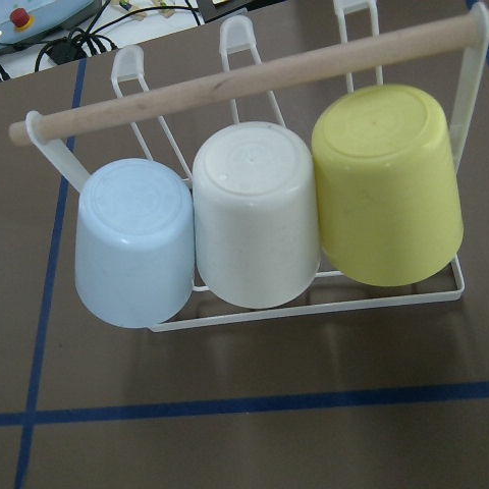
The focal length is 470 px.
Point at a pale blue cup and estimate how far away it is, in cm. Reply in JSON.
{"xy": [133, 267], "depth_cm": 23.4}
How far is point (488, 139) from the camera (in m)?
0.359
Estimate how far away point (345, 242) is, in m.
0.239
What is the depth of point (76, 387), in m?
0.374
